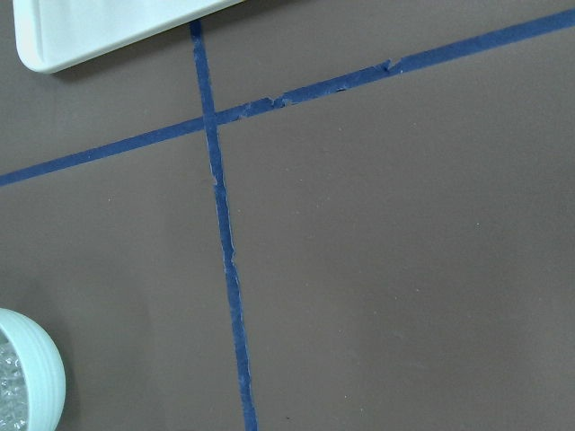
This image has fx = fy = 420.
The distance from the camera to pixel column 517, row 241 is twenty-four centimetres.
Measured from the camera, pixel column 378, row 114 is twenty-seven centimetres away.
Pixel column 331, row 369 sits twenty-seven centimetres from the camera.
